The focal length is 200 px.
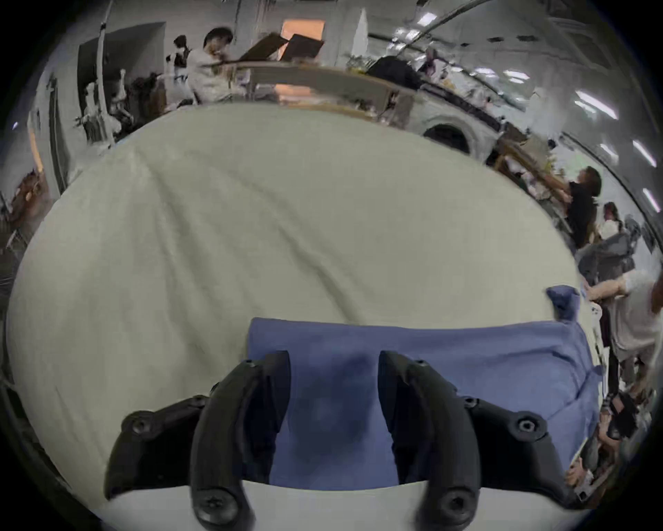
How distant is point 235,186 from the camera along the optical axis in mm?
209

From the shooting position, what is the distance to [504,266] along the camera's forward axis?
226 millimetres

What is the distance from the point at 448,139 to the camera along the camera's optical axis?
0.889m

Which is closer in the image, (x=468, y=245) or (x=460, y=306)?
(x=460, y=306)

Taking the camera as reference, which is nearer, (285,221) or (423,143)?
(285,221)

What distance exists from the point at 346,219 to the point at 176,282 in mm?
176

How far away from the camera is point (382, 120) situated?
2.935ft

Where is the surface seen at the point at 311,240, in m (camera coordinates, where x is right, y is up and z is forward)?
(-0.018, 0.024, 0.179)

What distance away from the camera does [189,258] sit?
144 mm

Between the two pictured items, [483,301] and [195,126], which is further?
[195,126]

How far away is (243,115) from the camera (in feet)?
1.391

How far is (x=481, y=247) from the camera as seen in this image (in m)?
0.238

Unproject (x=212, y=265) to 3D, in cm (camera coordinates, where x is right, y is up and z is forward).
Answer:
(-9.8, 0.1, 14.4)

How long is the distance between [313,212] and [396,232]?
0.309ft

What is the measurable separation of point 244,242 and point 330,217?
0.092m

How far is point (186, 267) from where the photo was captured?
0.455 ft

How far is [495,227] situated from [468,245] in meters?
0.151

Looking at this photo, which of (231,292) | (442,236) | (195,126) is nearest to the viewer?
(231,292)

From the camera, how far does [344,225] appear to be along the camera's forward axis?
199 mm

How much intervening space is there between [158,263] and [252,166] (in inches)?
7.09

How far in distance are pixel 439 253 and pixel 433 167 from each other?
31.8cm

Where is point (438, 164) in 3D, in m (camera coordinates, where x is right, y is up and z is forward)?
(0.283, 0.271, 0.427)

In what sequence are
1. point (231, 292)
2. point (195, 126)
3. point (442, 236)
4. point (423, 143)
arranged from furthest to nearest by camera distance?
point (423, 143) → point (195, 126) → point (442, 236) → point (231, 292)
